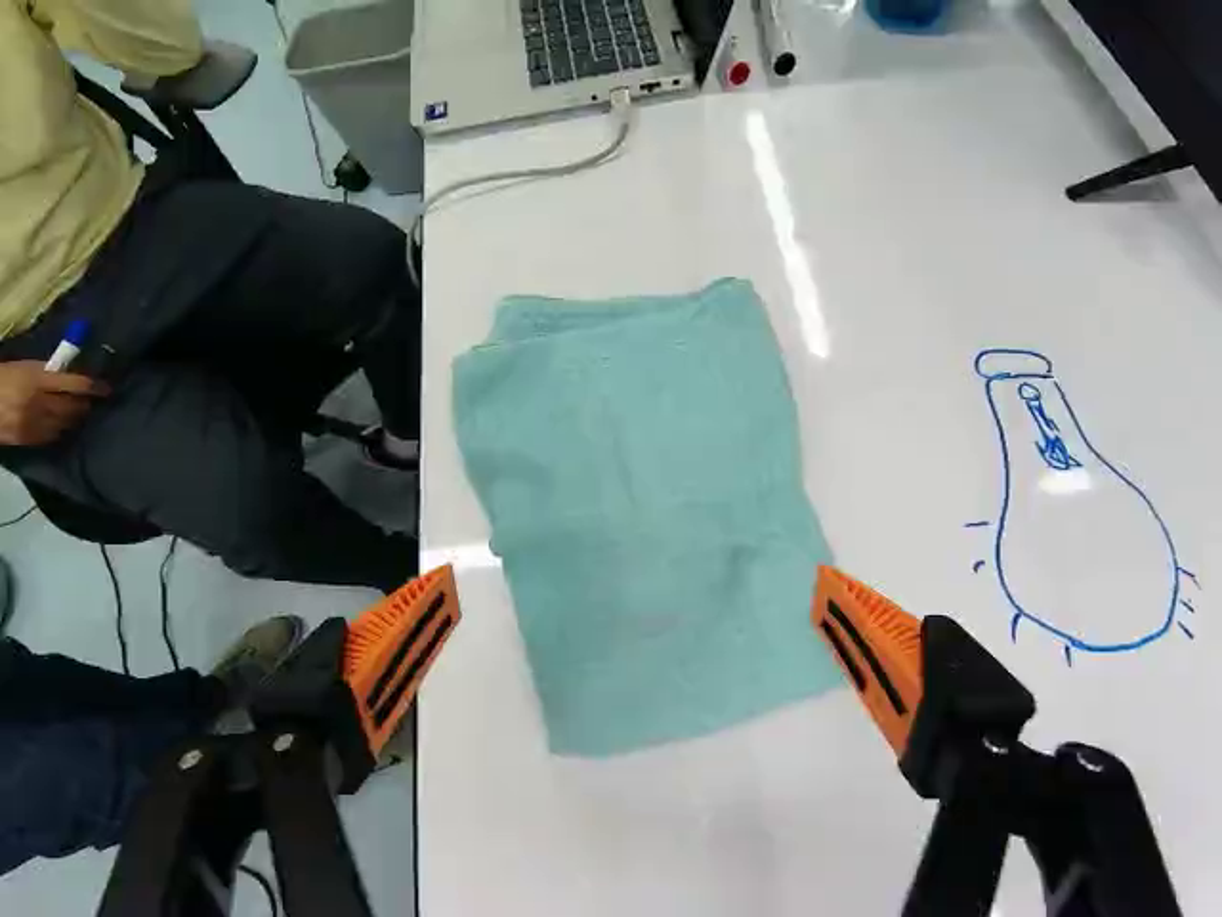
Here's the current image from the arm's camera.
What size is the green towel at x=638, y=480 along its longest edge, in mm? 243mm, roughly.
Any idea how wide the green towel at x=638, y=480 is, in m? It's about 0.168m across.
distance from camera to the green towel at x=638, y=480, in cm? It's roughly 24.0cm from the lens.
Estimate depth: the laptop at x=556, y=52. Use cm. Roughly 36.1cm.
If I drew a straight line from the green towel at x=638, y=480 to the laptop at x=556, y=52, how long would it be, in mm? 370mm or so.
